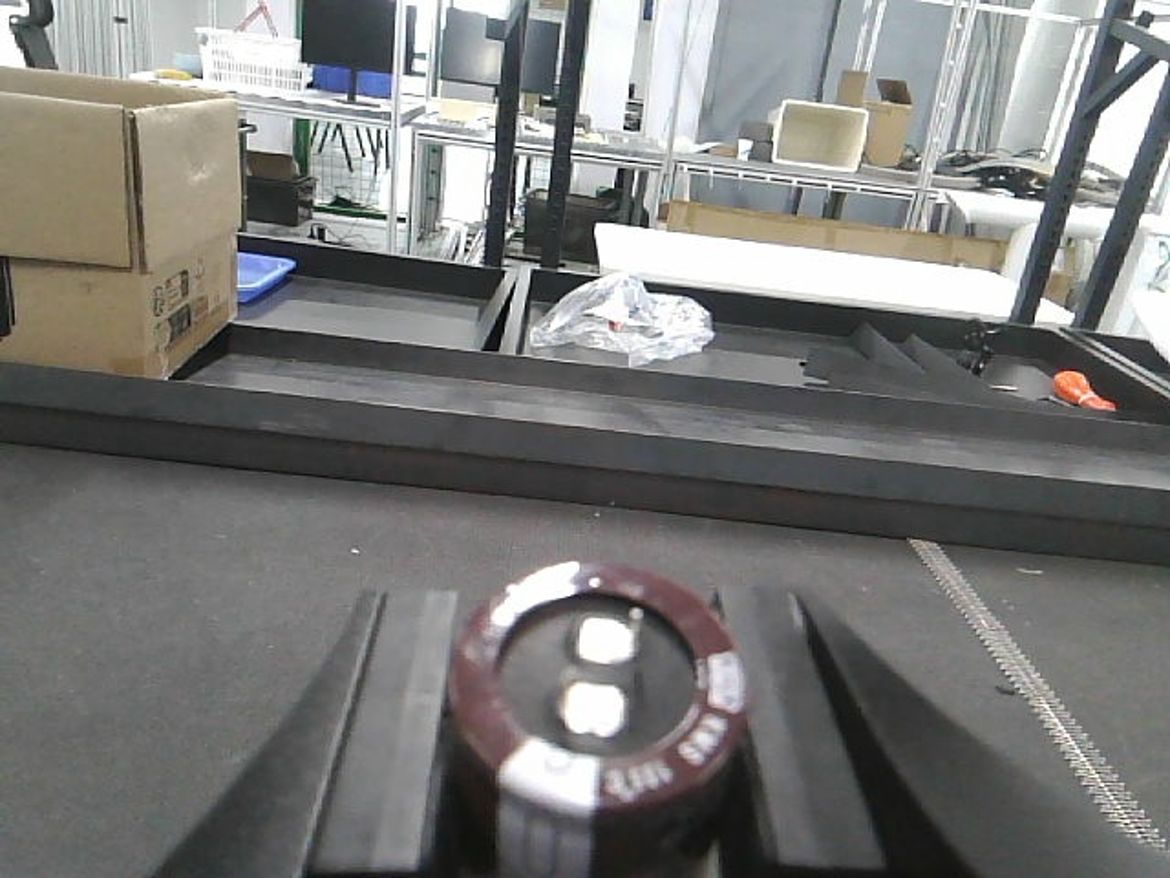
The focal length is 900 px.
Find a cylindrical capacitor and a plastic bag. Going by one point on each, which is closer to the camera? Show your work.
Cylindrical capacitor: pixel (598, 694), depth ≈ 8.7 cm
Plastic bag: pixel (615, 315), depth ≈ 153.0 cm
Comparison: 8.7 < 153.0
Answer: cylindrical capacitor
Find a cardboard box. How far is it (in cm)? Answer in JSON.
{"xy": [691, 218], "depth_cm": 332.1}
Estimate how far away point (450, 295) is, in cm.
173.6
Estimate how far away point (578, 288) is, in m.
1.737
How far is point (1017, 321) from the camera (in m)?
1.902
